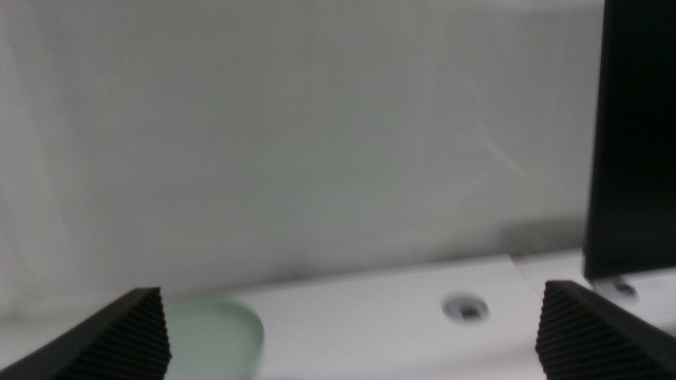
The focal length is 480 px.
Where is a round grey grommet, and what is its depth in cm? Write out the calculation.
Pixel: (466, 307)
Edges: (443, 308), (488, 308)
Size in pixels = 488 - 443 = 45 px
Actual size ≈ 5.6 cm
Distance = focal length × actual size / size in pixels = 480 × 5.6 / 45 = 59.7 cm
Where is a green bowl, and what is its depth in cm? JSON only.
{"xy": [214, 327], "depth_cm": 60.7}
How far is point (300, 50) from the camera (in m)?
0.563
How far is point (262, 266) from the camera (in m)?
0.678
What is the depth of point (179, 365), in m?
0.550
